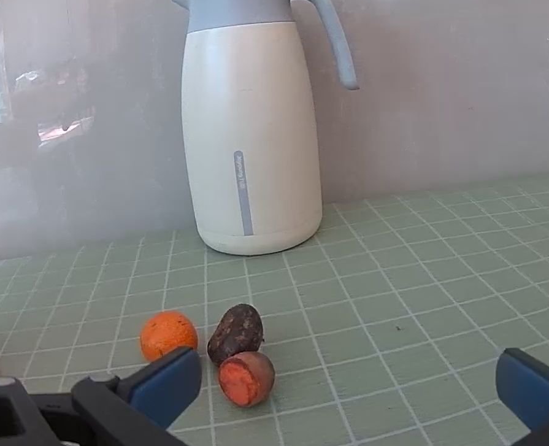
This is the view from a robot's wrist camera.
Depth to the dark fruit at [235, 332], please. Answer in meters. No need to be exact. 0.27 m
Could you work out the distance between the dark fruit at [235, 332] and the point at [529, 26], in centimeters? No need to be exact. 54 cm
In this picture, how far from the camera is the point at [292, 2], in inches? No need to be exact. 18 in
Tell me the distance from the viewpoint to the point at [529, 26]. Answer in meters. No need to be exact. 0.50 m
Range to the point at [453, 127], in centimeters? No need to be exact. 54 cm
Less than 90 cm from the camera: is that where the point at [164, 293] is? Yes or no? Yes
